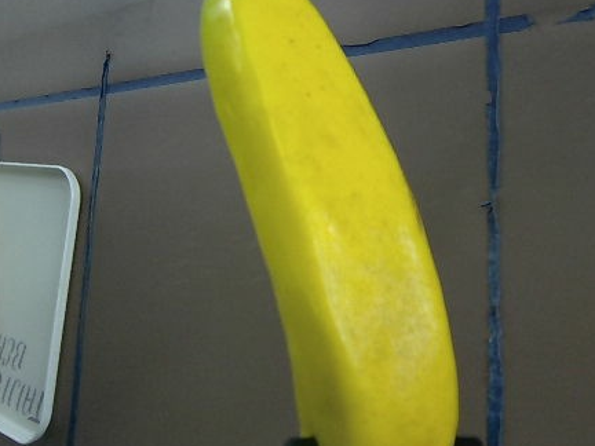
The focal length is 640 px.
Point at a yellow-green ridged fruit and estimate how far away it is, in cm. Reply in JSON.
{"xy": [338, 223], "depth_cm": 12.5}
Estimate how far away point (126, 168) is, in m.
0.591
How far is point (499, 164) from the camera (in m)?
0.385
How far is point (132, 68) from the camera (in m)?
0.608
